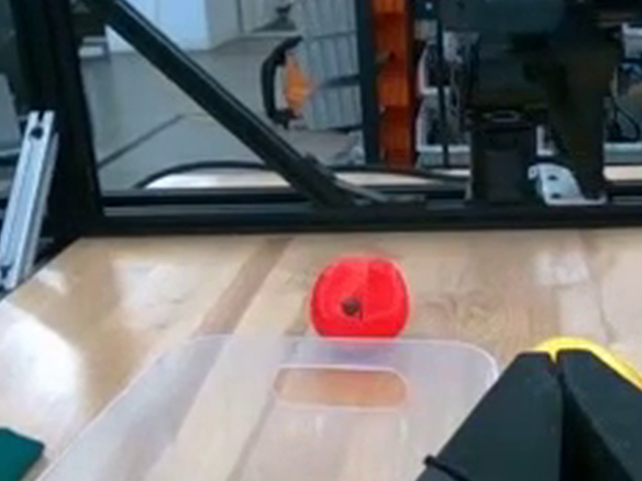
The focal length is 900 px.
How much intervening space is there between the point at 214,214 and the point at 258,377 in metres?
0.282

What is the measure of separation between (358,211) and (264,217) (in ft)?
0.262

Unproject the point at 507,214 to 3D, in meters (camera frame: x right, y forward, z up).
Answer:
(0.156, 0.728, 0.022)

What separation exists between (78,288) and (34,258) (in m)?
0.091

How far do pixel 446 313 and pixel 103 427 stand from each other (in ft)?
0.723

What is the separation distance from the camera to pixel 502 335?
543mm

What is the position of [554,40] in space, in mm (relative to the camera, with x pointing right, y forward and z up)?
(100, 372, 86)

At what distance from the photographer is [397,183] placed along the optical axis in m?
0.805

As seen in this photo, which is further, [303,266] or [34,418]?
[303,266]

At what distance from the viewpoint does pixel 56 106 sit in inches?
29.84

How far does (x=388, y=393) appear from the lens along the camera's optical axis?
0.493m

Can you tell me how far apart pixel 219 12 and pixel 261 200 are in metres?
4.435

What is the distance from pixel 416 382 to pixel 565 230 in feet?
0.893

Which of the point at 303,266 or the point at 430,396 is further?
the point at 303,266

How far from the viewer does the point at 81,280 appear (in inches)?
27.85

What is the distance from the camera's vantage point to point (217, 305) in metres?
0.635

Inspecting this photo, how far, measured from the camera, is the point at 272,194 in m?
0.808

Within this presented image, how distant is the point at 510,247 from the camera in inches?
27.22

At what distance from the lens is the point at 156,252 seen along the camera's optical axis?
0.749m

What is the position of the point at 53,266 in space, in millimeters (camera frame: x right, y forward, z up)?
(-203, 740, -20)
